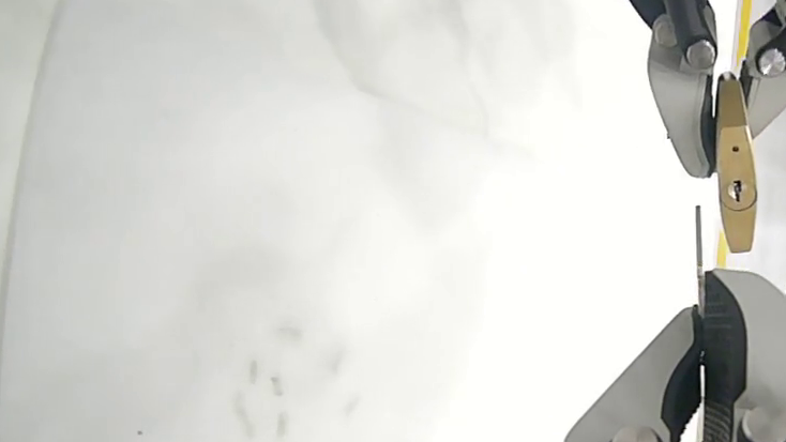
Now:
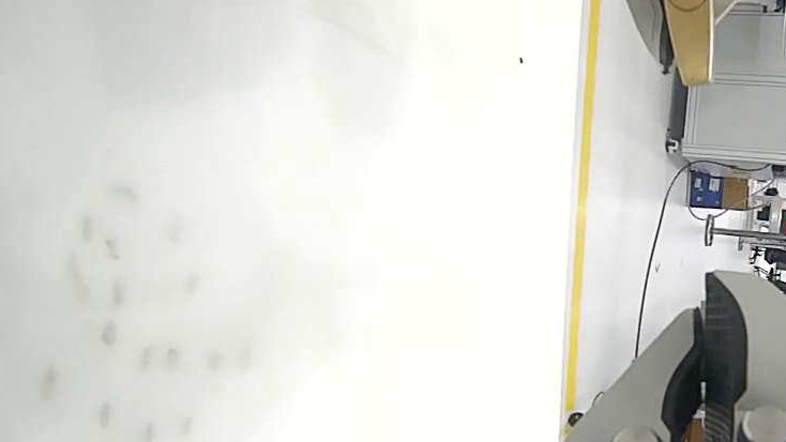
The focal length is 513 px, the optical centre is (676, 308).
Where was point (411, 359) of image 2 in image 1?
out of view
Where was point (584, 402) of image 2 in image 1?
hidden
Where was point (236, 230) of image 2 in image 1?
[391, 351]
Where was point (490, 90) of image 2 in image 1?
[635, 172]
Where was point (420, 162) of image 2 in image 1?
[564, 256]
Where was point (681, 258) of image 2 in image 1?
out of view
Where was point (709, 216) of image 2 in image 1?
out of view
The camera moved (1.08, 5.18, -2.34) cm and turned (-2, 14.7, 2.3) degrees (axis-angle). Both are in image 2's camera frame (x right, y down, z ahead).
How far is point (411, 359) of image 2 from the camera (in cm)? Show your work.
In image 1: out of view, so can't triangulate
Estimated depth ≈ 32.3 cm
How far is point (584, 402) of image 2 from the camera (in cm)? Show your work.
In image 1: hidden, so can't triangulate
Estimated depth ≈ 256.6 cm
